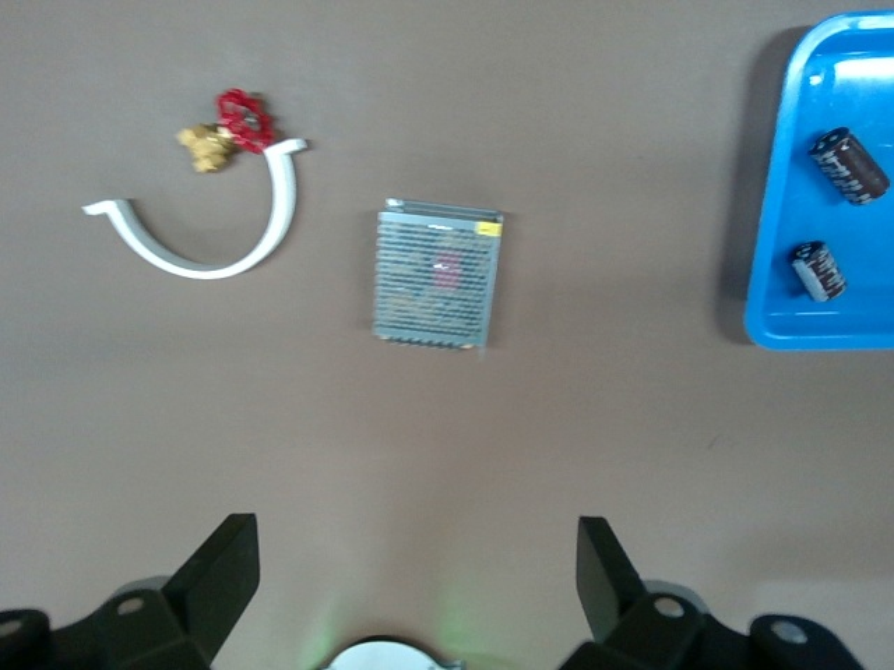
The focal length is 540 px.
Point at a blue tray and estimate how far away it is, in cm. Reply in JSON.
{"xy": [840, 77], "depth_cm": 42.6}
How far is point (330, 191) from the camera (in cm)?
47.5
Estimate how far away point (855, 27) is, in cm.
38.9
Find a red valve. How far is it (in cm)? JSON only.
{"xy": [243, 117], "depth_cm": 42.1}
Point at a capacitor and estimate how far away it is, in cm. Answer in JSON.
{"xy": [840, 154], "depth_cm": 42.0}
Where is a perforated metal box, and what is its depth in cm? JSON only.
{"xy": [439, 250], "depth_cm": 45.4}
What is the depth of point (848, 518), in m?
0.581
